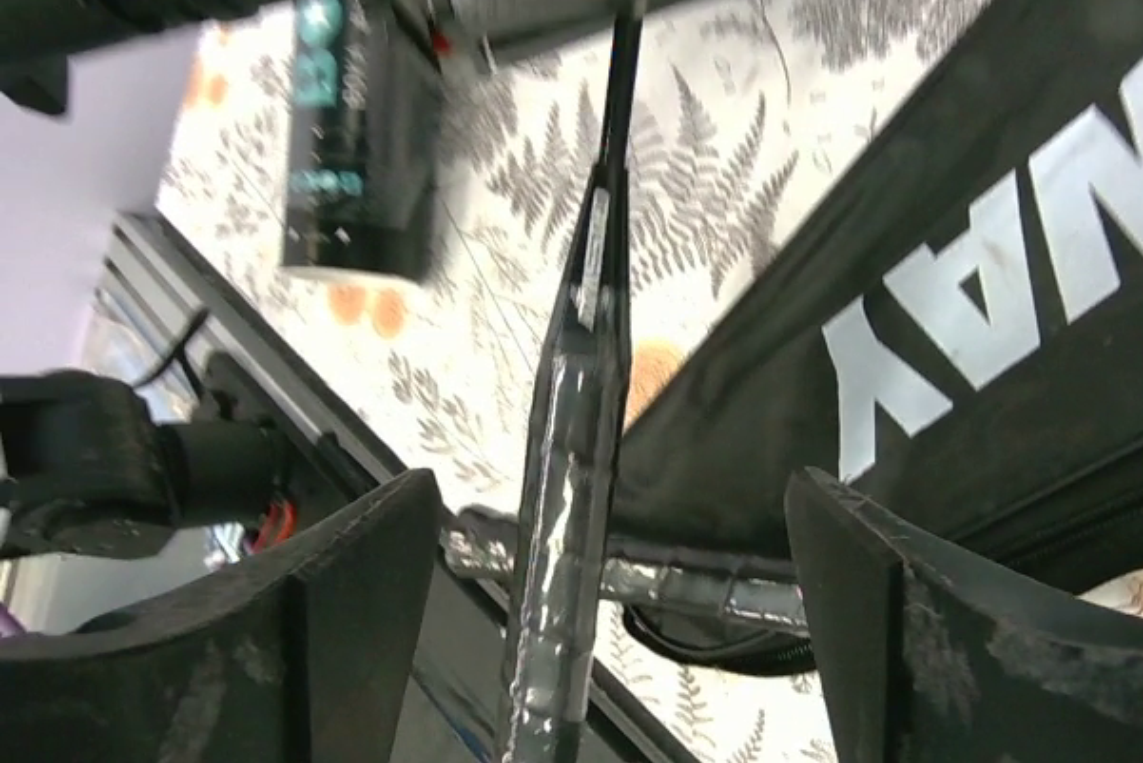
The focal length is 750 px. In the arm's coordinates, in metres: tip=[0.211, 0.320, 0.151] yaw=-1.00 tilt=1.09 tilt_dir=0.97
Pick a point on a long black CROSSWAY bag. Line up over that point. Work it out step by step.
Long black CROSSWAY bag: pixel (989, 313)
Going straight down, the gripper lands at: (846, 474)
Offset right in the picture ≈ 0.049 m
Offset up in the picture ≈ 0.049 m
Picture right, in the arm's axes = (cos(yaw), sin(yaw)) = (cos(-1.00), sin(-1.00)) = (0.540, -0.841)
Picture up, in the arm's axes = (-sin(yaw), cos(yaw)) = (0.841, 0.540)
Move = offset right * picture right + offset up * picture up = 0.049 * (0.540, -0.841) + 0.049 * (0.841, 0.540) = (0.068, -0.015) m
New position = tip + move = (0.211, 0.320) + (0.068, -0.015) = (0.279, 0.305) m
Distance to move = sqrt(0.068^2 + (-0.015)^2) = 0.070 m
Lined up already (within 0.02 m)? 0.070 >= 0.02, so no
